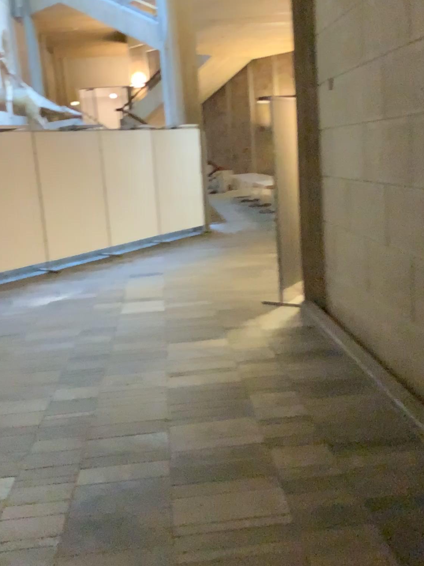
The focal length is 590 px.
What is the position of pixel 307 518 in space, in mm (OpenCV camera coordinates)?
(387, 957, 2482)

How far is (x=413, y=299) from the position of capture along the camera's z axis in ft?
11.2

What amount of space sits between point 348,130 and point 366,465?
8.00 ft

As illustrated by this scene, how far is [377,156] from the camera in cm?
378

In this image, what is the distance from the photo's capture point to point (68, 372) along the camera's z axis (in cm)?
427

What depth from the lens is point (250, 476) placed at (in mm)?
2823

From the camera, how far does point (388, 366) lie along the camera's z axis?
3.91 meters

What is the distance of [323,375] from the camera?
3943 millimetres

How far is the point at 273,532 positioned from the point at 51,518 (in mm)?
950

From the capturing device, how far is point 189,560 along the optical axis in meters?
2.29

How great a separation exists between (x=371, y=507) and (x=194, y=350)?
2.22m

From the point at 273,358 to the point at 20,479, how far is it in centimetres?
198

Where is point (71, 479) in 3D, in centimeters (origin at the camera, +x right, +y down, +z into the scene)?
(-68, 94, 290)

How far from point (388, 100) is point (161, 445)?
93.2 inches

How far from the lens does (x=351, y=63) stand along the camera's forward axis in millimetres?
4055

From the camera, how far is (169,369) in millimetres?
4198

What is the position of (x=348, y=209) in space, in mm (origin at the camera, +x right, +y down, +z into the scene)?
(1040, -557, 4479)

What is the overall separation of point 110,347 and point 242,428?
1777 mm
